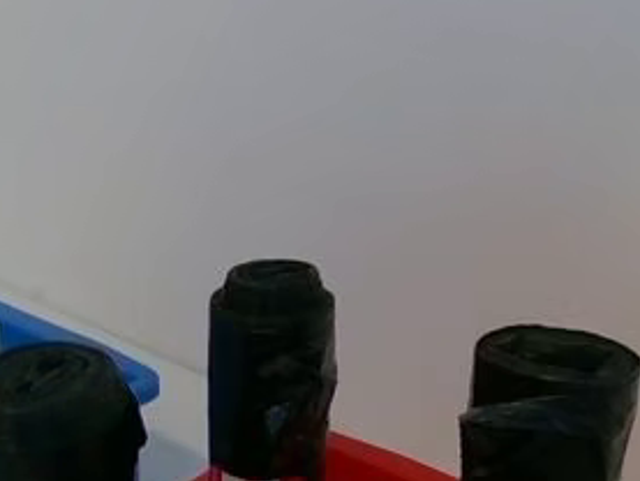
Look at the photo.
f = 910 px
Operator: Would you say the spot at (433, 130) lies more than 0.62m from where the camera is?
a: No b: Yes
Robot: a: No
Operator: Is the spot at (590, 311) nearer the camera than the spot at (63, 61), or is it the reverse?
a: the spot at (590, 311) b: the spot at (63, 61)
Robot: a: the spot at (590, 311)
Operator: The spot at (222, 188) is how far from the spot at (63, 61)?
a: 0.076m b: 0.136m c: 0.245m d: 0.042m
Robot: b: 0.136m
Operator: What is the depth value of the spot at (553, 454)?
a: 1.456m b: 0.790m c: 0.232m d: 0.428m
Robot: c: 0.232m
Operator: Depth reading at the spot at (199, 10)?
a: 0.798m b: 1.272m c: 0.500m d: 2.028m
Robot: c: 0.500m
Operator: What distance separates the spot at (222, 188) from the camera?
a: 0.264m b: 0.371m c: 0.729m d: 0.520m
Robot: d: 0.520m
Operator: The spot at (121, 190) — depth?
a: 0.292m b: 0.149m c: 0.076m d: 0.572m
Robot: d: 0.572m
